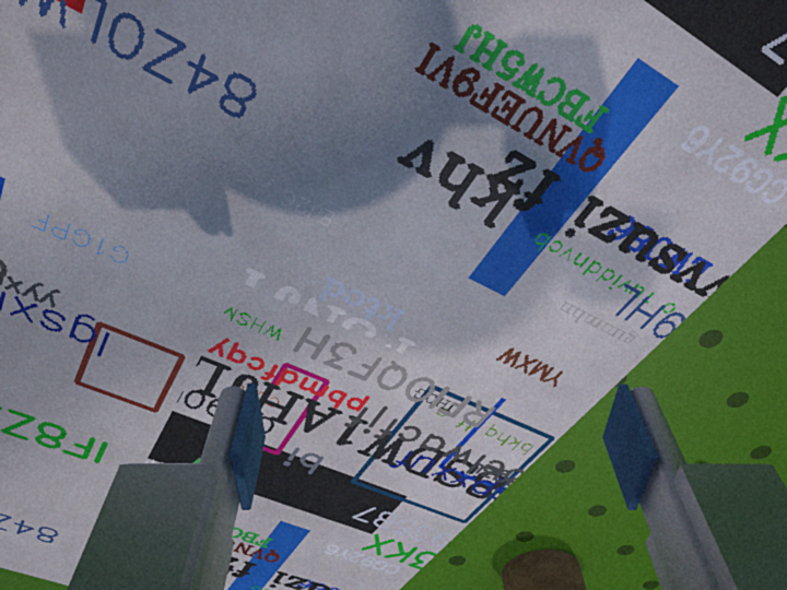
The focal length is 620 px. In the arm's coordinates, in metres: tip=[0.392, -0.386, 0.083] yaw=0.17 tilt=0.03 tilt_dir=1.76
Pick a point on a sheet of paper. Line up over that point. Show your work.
Sheet of paper: pixel (356, 247)
Spot straight below the gripper: (425, 287)
Gap right in the picture ~ -0.018 m
Gap up in the picture ~ 0.012 m
Picture right, in the arm's axes = (cos(yaw), sin(yaw)) = (cos(0.17), sin(0.17)) = (0.986, 0.169)
Picture up, in the arm's axes = (-sin(yaw), cos(yaw)) = (-0.169, 0.986)
Move = gap right * picture right + gap up * picture up = -0.018 * (0.986, 0.169) + 0.012 * (-0.169, 0.986) = (-0.020, 0.009) m
New position = tip + move = (0.392, -0.386) + (-0.020, 0.009) = (0.372, -0.377) m
Length of the move = sqrt((-0.020)**2 + 0.009**2) = 0.022 m
Lined up before the move (within 0.02 m)? 0.022 >= 0.02, so no
